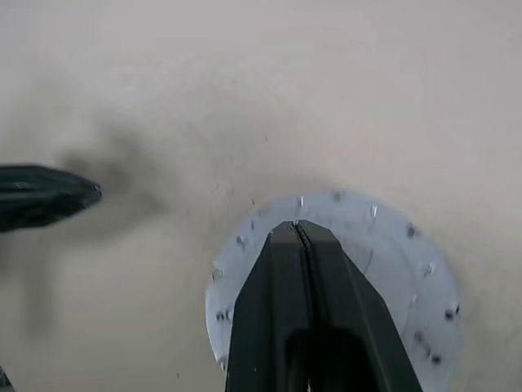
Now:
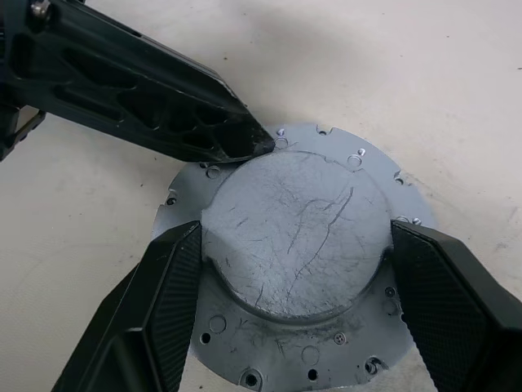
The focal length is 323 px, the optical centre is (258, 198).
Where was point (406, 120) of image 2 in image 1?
[430, 185]
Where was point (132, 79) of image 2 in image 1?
moved
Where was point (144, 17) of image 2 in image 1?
[197, 112]
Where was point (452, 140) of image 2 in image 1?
[475, 202]
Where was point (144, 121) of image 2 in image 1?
moved
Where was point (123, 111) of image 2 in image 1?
moved
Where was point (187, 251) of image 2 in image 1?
on the gripper
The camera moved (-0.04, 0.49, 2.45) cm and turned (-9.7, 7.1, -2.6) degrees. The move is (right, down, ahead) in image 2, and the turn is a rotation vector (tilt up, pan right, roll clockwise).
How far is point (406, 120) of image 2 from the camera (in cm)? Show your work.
In image 1: (430, 185)
Lens distortion: small
With the camera's turn undone = (430, 185) rotated by (9.7, -7.1, 2.6) degrees = (386, 138)
Parallax in x = 386 − 406 = -20 px
Pixels from centre = 386 − 258 = 128 px
Depth = (focal length × move right − pixels from centre × move ahead) ÷ parallax = (323 × (-0.04) − 128 × 2.45) ÷ (-20) = (-12.92 − 313.6) ÷ (-20) = -326.52 ÷ (-20) = 16.3 cm
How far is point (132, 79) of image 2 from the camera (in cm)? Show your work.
In image 1: it moved, so can't triangulate
Depth ≈ 7.9 cm
